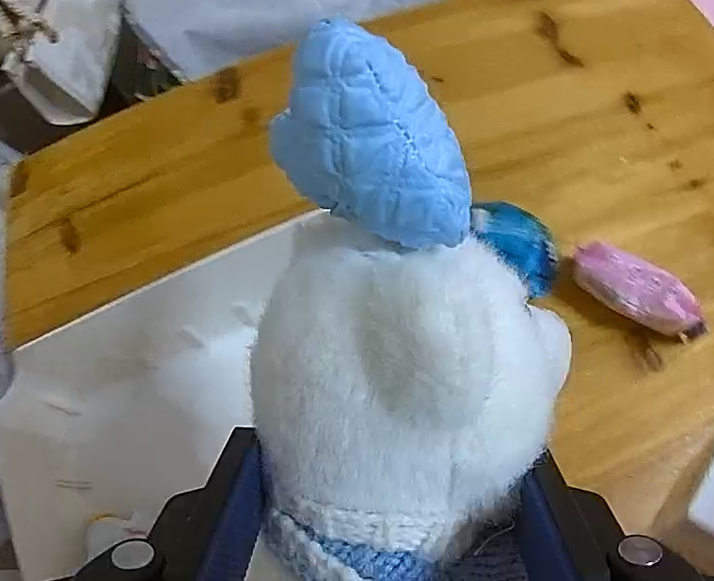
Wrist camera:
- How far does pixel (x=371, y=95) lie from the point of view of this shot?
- 8.6 centimetres.
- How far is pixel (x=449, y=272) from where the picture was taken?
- 9.6 centimetres.
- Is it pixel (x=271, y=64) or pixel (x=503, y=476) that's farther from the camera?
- Pixel (x=271, y=64).
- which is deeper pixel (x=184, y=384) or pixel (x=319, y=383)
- Pixel (x=184, y=384).
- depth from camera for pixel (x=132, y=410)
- 27.5 centimetres.
